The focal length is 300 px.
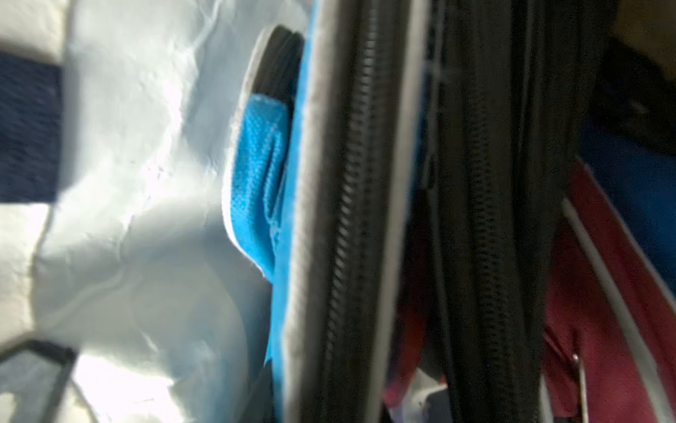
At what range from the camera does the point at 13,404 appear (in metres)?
0.093

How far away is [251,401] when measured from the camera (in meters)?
0.072

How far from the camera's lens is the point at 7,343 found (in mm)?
98

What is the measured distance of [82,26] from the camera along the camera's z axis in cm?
7.5

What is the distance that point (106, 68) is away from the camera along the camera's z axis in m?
0.082

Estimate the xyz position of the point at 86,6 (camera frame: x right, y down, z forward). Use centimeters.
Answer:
(-6.5, -4.9, 7.3)

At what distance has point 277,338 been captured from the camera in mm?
63

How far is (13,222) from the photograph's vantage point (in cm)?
8.2

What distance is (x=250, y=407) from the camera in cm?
7.0

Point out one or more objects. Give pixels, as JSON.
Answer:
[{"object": "blue cover", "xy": [672, 212]}, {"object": "maroon cover", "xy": [609, 325]}]
